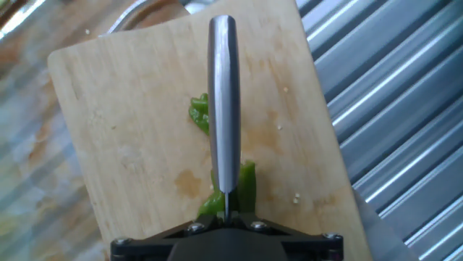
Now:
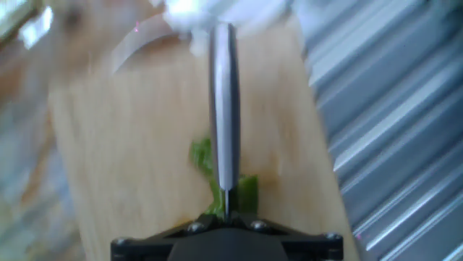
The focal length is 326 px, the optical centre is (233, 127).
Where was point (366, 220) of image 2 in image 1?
[364, 174]
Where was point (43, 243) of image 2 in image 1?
[52, 200]
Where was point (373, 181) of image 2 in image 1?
[372, 136]
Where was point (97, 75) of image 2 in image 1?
[95, 35]
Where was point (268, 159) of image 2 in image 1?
[267, 115]
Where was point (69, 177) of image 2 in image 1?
[74, 136]
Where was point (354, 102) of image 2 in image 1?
[353, 57]
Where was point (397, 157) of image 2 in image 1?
[397, 112]
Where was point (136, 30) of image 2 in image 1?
out of view
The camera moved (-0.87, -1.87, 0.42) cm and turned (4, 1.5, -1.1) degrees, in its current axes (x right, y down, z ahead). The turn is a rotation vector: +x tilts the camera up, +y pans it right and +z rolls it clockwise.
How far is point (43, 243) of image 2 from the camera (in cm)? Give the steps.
Match in image 1: (52, 200)
Lens distortion: small
With the camera's turn undone = (52, 200) rotated by (-4, -1.5, 1.1) degrees = (36, 222)
Disparity in y = 222 - 243 = -21 px
Pixels from centre = 222 - 127 = 95 px
Depth = (focal length × move down - pixels from centre × move ahead) / disparity = (326 × (-1.87) - 95 × 0.42) / (-21) = (-609.62 - 39.9) / (-21) = -649.52 / (-21) = 30.9 cm
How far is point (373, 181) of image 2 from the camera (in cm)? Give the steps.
Match in image 1: (372, 136)
Lens distortion: small
With the camera's turn undone = (372, 136) rotated by (-4, -1.5, 1.1) degrees = (362, 161)
Disparity in y = 161 - 181 = -20 px
Pixels from centre = 161 - 127 = 34 px
Depth = (focal length × move down - pixels from centre × move ahead) / disparity = (326 × (-1.87) - 34 × 0.42) / (-20) = (-609.62 - 14.28) / (-20) = -623.9 / (-20) = 31.2 cm
